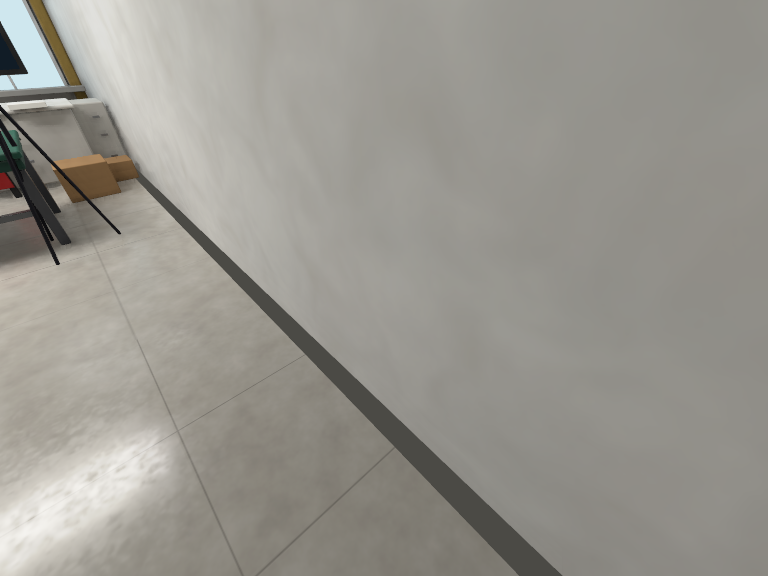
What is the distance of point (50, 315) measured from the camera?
2.09 metres

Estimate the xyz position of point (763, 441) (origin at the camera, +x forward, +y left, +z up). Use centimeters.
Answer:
(51.6, -58.8, -23.8)

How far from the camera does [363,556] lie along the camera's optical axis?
3.624 feet

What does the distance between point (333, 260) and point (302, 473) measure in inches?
33.59

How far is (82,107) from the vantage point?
3.88 m

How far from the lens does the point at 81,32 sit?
131.04 inches

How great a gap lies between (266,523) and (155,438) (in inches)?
25.65

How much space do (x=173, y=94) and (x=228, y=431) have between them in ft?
6.33

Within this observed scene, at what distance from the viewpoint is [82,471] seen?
1.33m

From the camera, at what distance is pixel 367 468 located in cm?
133.1

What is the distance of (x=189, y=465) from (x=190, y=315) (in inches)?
39.64

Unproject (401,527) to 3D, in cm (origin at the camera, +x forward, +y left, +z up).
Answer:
(116.9, -6.2, -84.2)

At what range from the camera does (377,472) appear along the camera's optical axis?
1318 millimetres

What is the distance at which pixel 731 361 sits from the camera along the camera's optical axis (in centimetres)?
50.4

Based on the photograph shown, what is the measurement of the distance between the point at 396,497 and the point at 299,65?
1494mm

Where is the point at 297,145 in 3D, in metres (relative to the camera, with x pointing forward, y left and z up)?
(1.173, 0.305, 0.502)

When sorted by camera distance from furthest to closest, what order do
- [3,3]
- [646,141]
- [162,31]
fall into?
[3,3] > [162,31] > [646,141]

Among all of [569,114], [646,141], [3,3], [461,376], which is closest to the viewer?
[646,141]

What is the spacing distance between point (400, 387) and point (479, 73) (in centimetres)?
109.8

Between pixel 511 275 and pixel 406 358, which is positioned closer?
pixel 511 275

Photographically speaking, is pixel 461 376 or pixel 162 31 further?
pixel 162 31

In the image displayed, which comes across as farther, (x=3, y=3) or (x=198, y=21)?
(x=3, y=3)

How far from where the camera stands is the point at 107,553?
3.661 ft
